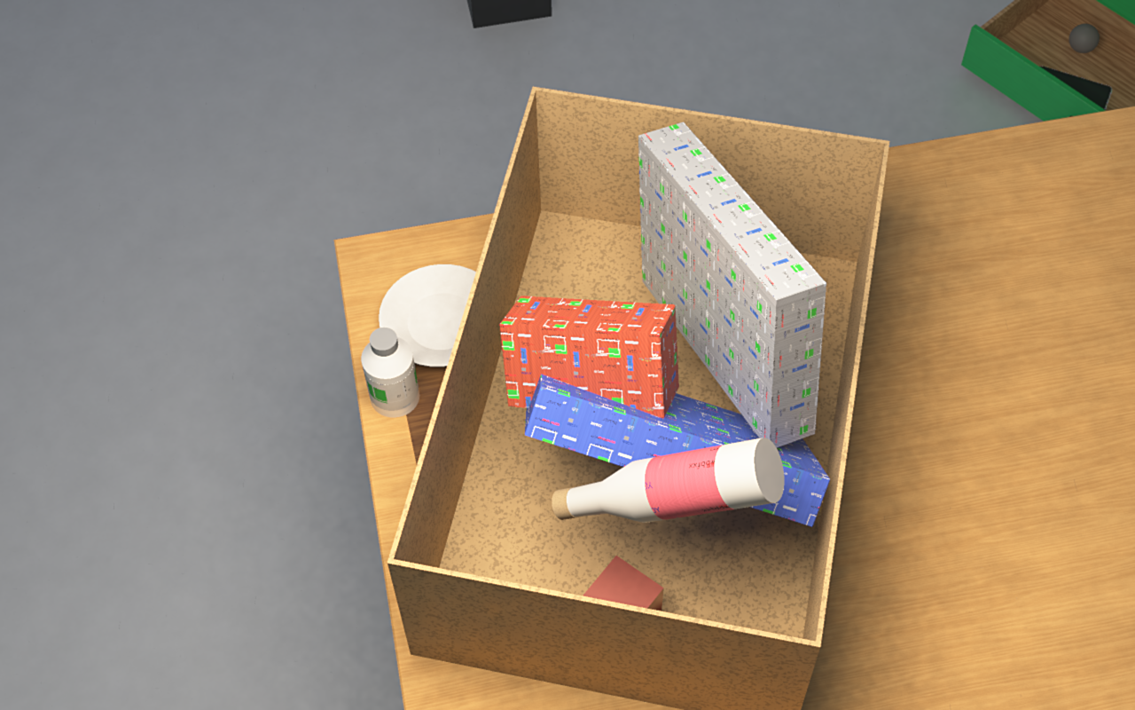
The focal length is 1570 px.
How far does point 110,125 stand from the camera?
118.88 inches

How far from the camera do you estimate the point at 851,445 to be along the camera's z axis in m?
1.755

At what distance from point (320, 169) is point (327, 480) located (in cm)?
66.7

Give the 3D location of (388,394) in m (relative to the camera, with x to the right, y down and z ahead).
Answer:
(-0.199, 0.044, 1.740)

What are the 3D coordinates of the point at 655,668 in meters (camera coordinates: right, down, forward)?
(0.085, 0.303, 1.515)

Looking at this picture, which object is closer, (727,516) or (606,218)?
(727,516)

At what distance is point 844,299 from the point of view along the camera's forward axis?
1.860 m

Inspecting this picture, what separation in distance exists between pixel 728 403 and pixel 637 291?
0.611 feet

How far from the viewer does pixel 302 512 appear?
8.393 feet

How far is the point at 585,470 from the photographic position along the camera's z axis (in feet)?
5.704

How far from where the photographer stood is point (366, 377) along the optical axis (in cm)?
173.3

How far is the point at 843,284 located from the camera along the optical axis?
187.2 centimetres

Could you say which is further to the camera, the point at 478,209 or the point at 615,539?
the point at 478,209

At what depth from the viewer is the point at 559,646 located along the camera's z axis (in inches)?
59.89

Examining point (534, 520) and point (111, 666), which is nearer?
point (534, 520)

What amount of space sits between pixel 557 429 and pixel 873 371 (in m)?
0.470

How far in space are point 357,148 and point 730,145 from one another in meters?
1.356
